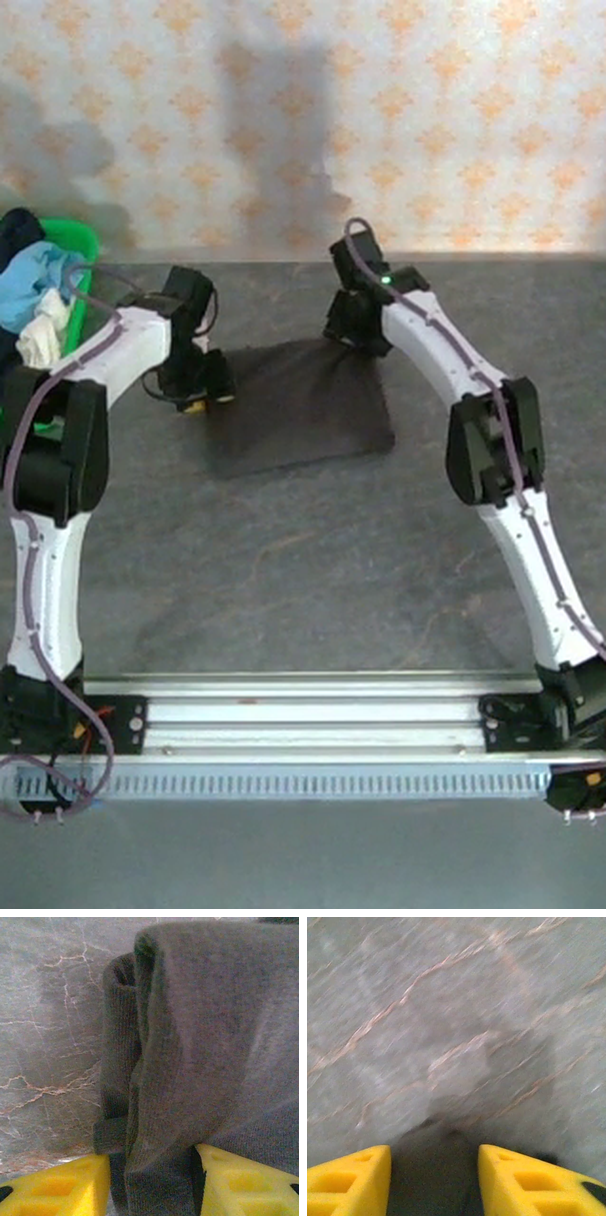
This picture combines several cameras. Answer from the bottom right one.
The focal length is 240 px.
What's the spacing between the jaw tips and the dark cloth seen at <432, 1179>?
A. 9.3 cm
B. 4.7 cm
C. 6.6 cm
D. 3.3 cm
D. 3.3 cm
